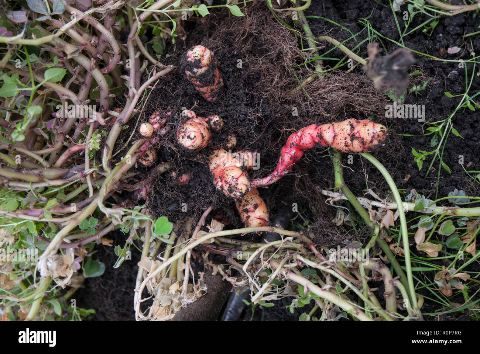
In the real scene, the green stem at x=401, y=226 and the pink stem at x=68, y=154 are separated by 0.26 metres, point to point.
In the real scene, the small round tuber at x=203, y=72 and the knobbly tuber at x=326, y=137 are separated by 0.11 metres, point to point.
In the real scene, the point at x=177, y=109 and the point at x=152, y=187 are separated by 0.07 metres, point to point.
In the real scene, the point at x=270, y=62 and the point at x=311, y=97 are separated by 0.05 metres, point to point.
The camera is separated from the knobbly tuber at x=326, y=137 by 0.35 metres.
